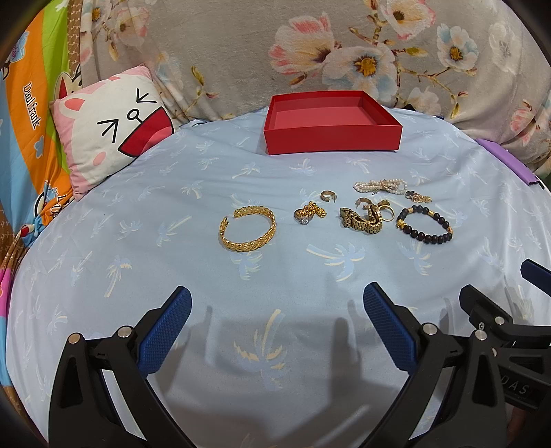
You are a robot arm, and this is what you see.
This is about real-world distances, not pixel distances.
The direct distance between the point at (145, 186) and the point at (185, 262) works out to 9.0 inches.
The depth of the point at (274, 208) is 9.4 inches.
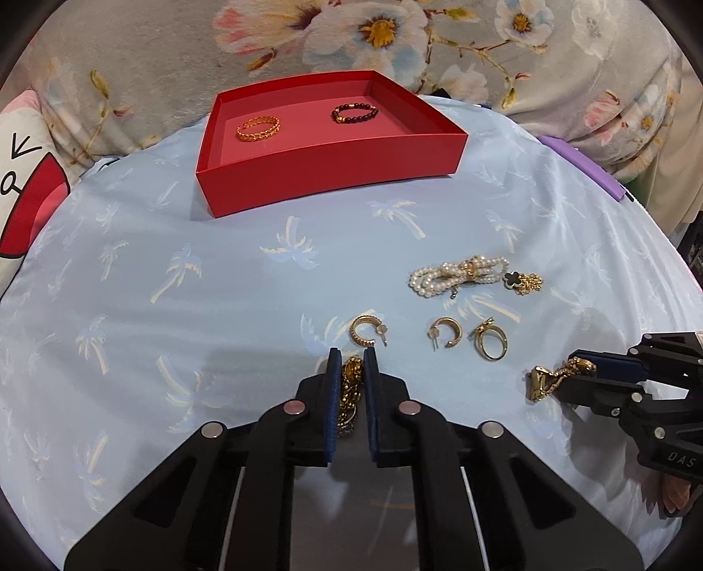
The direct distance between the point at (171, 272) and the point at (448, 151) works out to 10.1 inches.
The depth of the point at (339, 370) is 4.1 inches.
